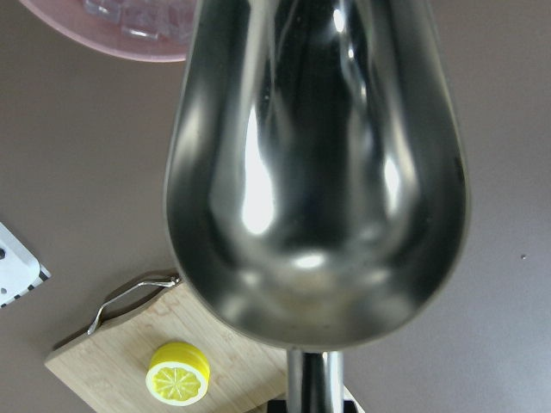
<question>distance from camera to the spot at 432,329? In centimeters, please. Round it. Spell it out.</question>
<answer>Forty centimetres</answer>
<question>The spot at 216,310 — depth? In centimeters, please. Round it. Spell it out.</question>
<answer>Thirteen centimetres</answer>
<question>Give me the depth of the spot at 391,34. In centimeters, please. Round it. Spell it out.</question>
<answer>Fourteen centimetres</answer>
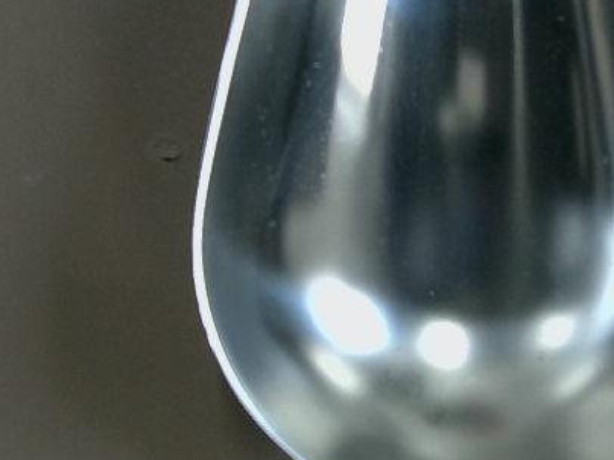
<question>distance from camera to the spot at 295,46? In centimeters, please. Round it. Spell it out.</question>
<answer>Sixteen centimetres</answer>
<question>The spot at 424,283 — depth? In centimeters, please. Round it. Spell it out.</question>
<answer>Sixteen centimetres</answer>
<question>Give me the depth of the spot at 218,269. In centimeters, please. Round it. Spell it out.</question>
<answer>Fifteen centimetres</answer>
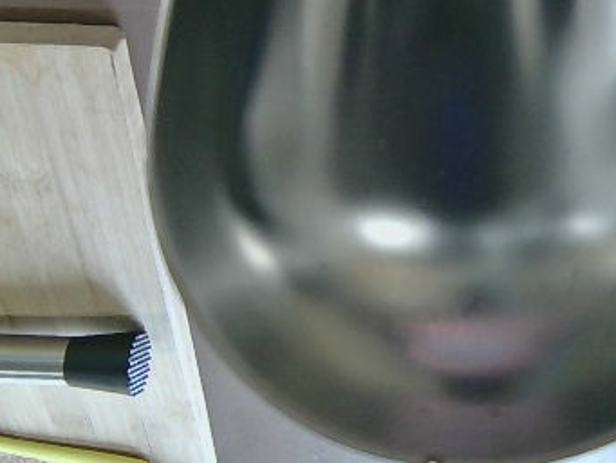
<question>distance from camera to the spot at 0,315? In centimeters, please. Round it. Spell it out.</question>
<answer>Forty-five centimetres</answer>
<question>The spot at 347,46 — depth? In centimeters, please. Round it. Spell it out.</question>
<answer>Fourteen centimetres</answer>
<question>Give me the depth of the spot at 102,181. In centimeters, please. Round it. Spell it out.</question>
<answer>Thirty-seven centimetres</answer>
